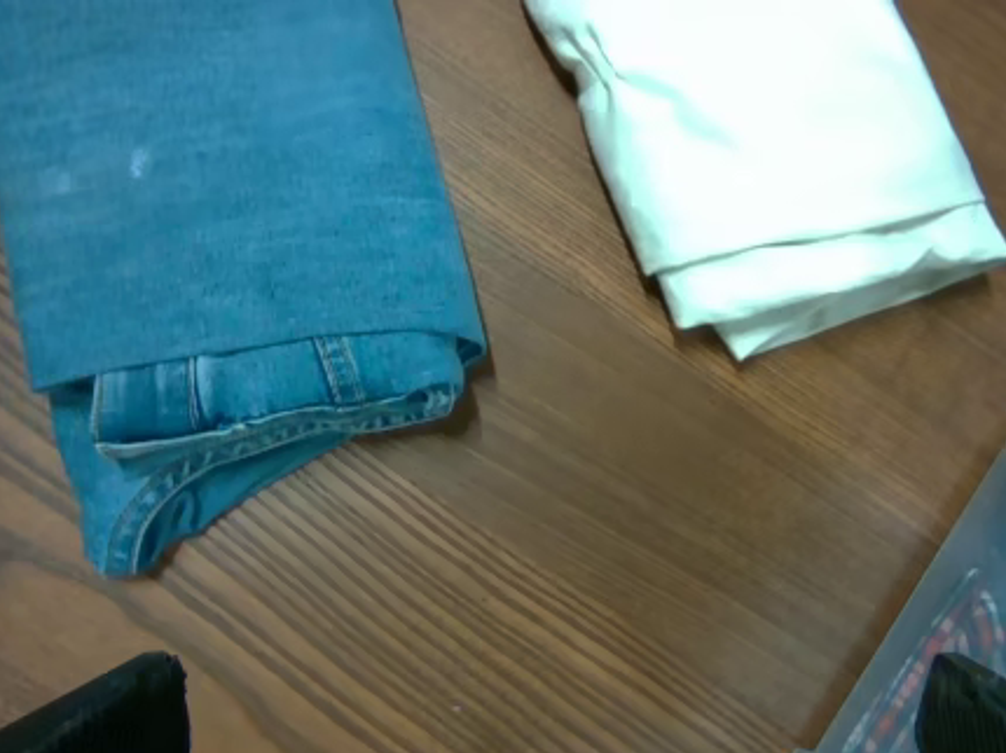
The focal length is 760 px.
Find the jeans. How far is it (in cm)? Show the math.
Pixel: (242, 288)
Edge pixels: (15, 294), (446, 196)
Size in pixels = √((446 − 15)² + (294 − 196)²) = 442 px
True size ≈ 17.3 cm
Distance = focal length × true size / size in pixels = 760 × 17.3 / 442 = 29.7 cm
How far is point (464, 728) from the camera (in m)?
0.333
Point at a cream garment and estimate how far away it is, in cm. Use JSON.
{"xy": [777, 150], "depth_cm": 34.5}
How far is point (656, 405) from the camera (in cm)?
36.6
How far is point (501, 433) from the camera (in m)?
0.352
